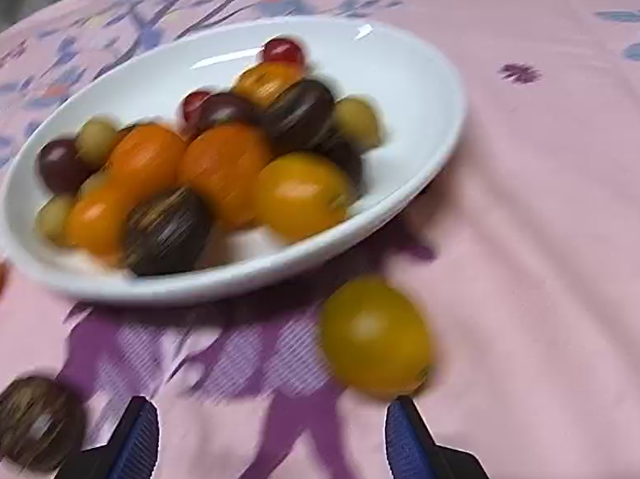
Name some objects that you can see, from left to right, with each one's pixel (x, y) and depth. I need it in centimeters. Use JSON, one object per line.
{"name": "dark purple grape", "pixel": [60, 167], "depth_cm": 25.0}
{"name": "small orange fruit", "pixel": [95, 223], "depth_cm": 20.8}
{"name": "small orange fruit", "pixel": [144, 162], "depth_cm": 22.5}
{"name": "dark purple grape", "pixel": [219, 108], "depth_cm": 23.4}
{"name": "small orange fruit", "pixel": [224, 164], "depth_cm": 20.8}
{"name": "small orange fruit", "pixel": [262, 83], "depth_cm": 26.0}
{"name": "red cherry tomato", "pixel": [278, 49], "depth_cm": 30.1}
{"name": "small orange fruit", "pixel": [299, 196], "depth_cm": 18.4}

